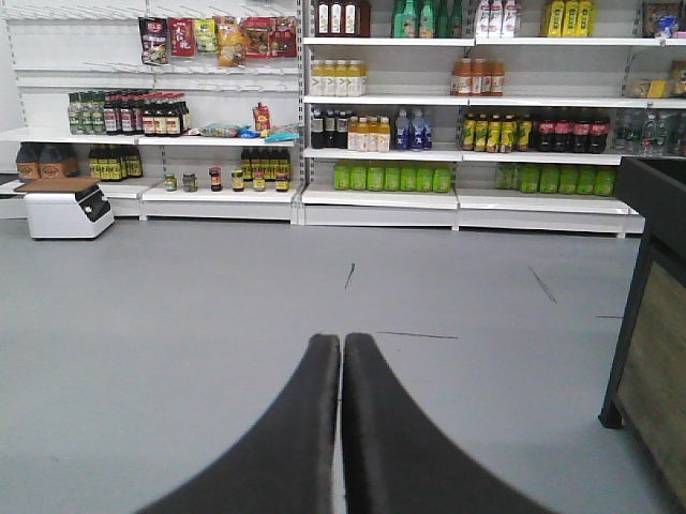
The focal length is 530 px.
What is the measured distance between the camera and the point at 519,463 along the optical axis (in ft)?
4.432

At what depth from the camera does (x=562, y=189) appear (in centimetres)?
305.4

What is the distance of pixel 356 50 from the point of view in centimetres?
303.8

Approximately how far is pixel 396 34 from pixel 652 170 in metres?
1.883

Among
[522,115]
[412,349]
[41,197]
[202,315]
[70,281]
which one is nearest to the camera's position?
[412,349]

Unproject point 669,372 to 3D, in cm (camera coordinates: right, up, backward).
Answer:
(71.8, -28.6, -116.7)

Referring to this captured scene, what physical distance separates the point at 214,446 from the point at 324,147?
6.542ft

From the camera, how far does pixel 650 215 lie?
3.821 feet

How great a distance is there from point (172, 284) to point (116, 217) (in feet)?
3.512

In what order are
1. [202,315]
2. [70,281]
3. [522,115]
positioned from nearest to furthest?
[202,315], [70,281], [522,115]

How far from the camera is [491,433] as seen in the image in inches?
57.07

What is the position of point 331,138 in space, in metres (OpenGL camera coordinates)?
(-0.052, 0.591, -3.039)

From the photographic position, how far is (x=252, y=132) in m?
3.060

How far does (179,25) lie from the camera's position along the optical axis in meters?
3.046

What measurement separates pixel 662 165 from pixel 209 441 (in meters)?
1.337

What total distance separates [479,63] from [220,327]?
1.954m

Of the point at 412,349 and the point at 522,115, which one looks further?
the point at 522,115

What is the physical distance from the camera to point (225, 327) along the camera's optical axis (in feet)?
6.458

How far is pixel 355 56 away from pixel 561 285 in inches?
66.84

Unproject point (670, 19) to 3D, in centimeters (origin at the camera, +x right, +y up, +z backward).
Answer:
(164.1, 110.7, -264.9)

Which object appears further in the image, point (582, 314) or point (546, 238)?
point (546, 238)

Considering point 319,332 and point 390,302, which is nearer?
point 319,332

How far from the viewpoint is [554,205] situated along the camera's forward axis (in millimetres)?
2908
